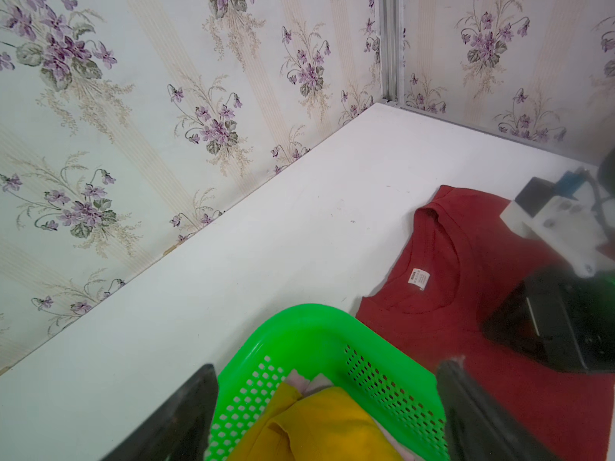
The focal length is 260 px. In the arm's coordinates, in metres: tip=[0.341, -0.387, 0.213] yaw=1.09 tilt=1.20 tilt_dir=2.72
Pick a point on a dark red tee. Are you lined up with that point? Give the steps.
Dark red tee: at (476, 258)
Where the gripper would land if lowered vertically: (365, 430)
Gap right in the picture ~ 0.156 m
Gap up in the picture ~ 0.164 m
Picture right, in the arm's axes = (cos(yaw), sin(yaw)) = (cos(1.09), sin(1.09)) = (0.462, 0.887)
Picture up, in the arm's axes = (-sin(yaw), cos(yaw)) = (-0.887, 0.462)
Move = gap right * picture right + gap up * picture up = 0.156 * (0.462, 0.887) + 0.164 * (-0.887, 0.462) = (-0.073, 0.214) m
New position = tip + move = (0.341, -0.387) + (-0.073, 0.214) = (0.268, -0.173) m
Length of the move = sqrt((-0.073)**2 + 0.214**2) = 0.226 m
Lined up (within 0.02 m)? 0.226 >= 0.02, so no
